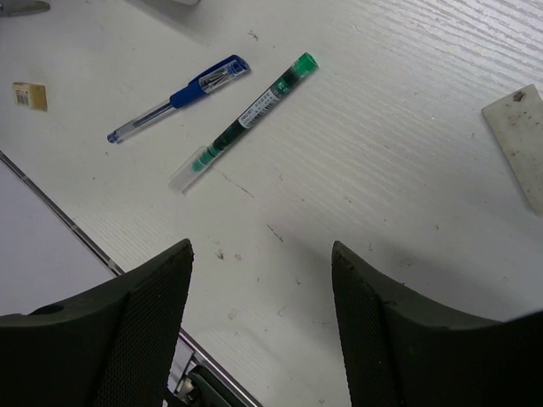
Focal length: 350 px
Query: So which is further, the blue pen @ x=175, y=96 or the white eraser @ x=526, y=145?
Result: the blue pen
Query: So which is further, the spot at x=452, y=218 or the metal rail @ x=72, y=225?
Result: the metal rail @ x=72, y=225
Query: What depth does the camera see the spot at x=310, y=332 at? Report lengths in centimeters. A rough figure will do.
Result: around 24 centimeters
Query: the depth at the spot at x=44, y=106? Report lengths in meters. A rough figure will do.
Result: around 0.34 meters
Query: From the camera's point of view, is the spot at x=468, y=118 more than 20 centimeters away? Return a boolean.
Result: false
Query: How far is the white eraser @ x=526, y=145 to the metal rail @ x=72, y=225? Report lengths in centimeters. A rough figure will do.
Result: around 39 centimeters
